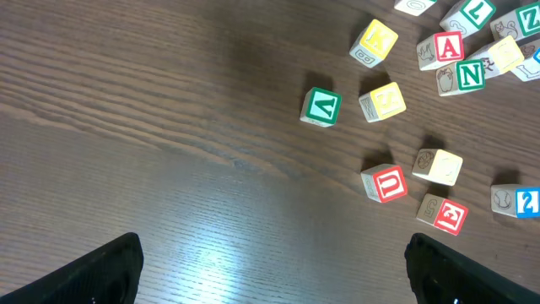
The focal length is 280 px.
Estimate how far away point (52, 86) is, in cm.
27.4
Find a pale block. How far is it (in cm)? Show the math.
Location: (321, 105)
Opposite edges: (304, 103), (338, 112)
Apparent size = sqrt((338 - 304)**2 + (112 - 103)**2) = 35 px
Actual size ~ 3.4 cm
Distance = focal length * actual size / apparent size = 280 * 3.4 / 35 = 27.2 cm
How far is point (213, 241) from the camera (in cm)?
28.7
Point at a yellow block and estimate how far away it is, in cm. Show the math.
Location: (380, 38)
Opposite edges: (365, 30), (391, 47)
Apparent size = sqrt((391 - 365)**2 + (47 - 30)**2) = 31 px
Actual size ~ 3.0 cm
Distance = focal length * actual size / apparent size = 280 * 3.0 / 31 = 27.1 cm
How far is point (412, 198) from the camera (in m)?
0.303
